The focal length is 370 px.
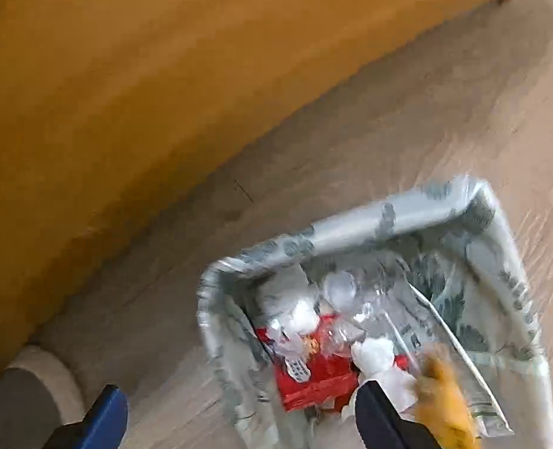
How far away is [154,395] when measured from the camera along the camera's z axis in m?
0.28

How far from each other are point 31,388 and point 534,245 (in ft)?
1.54

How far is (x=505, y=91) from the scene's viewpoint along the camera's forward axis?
335mm

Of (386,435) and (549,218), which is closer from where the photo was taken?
(386,435)

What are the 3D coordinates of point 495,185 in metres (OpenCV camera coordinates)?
(0.205, -0.046, 0.299)

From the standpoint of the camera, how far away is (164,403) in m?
0.28

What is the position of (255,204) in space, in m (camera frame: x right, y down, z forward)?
(-0.017, -0.016, 0.297)

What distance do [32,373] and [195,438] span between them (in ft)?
0.54

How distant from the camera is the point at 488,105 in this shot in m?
0.32

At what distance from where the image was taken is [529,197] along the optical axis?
281mm

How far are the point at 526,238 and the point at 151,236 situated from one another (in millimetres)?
323

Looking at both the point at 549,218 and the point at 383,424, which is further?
the point at 549,218

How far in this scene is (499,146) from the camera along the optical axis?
311 mm

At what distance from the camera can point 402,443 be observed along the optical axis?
0.242 ft

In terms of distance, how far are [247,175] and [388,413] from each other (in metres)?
0.24

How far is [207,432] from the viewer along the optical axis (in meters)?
0.28

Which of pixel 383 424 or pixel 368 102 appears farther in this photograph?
pixel 368 102
